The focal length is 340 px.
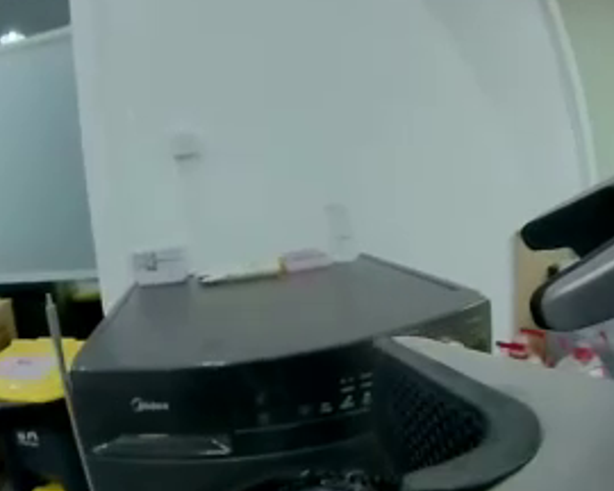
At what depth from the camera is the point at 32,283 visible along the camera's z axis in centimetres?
128.6

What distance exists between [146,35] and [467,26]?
1365 mm

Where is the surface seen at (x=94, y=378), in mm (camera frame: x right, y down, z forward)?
(-244, 177, 364)

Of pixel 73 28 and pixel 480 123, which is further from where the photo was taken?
pixel 480 123

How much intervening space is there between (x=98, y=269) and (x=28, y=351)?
0.40m

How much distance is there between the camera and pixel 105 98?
0.97m

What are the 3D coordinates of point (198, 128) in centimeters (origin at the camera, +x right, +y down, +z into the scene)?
(-35.3, -40.3, 110.3)

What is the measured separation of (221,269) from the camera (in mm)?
806

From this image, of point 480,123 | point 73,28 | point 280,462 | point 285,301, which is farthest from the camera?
point 480,123

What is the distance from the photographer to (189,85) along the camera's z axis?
1.07 metres

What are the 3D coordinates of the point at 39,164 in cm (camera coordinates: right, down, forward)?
(-115.7, -33.7, 117.5)

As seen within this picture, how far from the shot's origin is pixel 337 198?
1303 mm

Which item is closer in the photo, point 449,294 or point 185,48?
point 449,294

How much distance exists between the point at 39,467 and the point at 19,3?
213.1 cm

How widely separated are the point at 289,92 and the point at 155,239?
717mm

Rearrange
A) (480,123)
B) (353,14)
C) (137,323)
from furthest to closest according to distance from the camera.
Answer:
(480,123) > (353,14) > (137,323)

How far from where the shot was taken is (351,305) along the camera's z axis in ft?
1.87

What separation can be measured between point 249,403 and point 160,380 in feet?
0.36

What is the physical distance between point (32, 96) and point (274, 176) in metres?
1.18

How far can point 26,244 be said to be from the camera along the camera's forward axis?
1220 millimetres

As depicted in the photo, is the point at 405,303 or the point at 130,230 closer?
the point at 405,303

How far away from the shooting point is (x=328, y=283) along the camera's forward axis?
70.9cm

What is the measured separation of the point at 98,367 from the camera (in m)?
0.37
